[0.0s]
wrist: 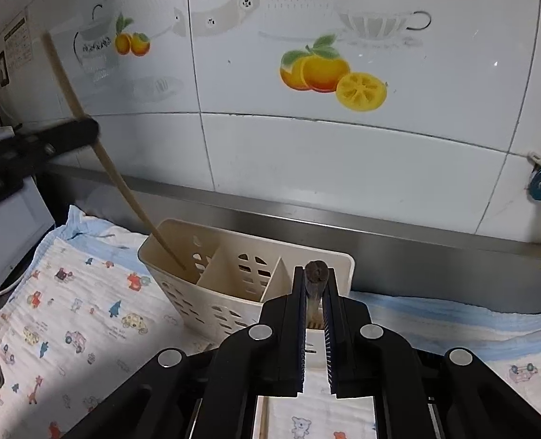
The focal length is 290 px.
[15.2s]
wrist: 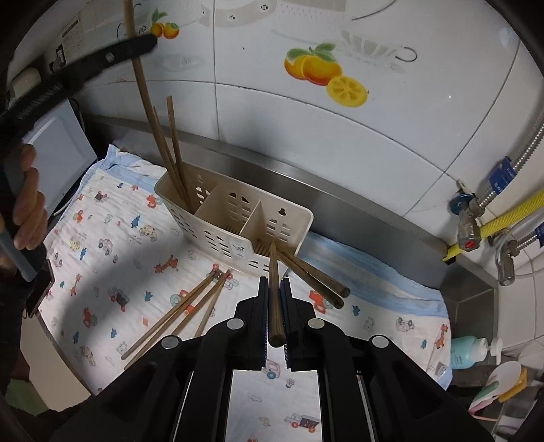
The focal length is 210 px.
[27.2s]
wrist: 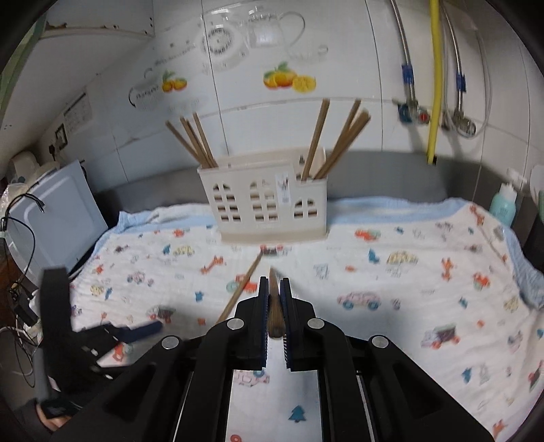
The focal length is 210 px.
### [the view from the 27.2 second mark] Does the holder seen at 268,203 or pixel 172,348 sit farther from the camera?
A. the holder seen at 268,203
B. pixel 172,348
A

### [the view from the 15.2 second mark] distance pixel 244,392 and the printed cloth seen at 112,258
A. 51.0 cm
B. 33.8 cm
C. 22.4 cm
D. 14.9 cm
B

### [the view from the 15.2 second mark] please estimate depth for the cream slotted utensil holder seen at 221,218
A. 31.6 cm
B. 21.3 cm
A

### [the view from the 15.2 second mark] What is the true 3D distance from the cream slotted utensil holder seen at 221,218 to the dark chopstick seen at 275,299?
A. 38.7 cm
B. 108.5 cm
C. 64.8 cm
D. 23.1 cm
D

